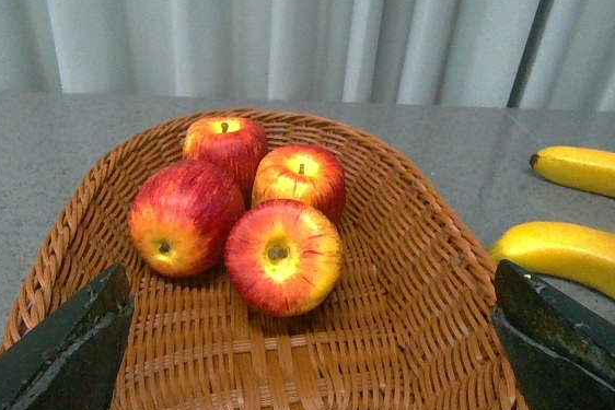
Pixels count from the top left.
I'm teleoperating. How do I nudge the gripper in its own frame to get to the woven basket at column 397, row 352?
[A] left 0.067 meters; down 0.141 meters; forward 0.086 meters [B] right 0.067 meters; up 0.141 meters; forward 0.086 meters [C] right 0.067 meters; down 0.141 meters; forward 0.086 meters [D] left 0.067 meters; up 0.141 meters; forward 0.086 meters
C

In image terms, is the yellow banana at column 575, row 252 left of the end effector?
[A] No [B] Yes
A

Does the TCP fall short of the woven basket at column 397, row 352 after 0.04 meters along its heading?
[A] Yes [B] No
A

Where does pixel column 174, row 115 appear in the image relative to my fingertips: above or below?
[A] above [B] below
A

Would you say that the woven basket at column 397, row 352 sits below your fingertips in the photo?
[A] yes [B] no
A

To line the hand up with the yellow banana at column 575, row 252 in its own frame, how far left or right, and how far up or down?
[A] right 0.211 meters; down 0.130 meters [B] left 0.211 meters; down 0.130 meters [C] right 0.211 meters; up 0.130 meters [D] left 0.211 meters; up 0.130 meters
A

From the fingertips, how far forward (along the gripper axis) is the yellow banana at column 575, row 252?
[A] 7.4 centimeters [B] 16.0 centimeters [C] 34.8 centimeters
B

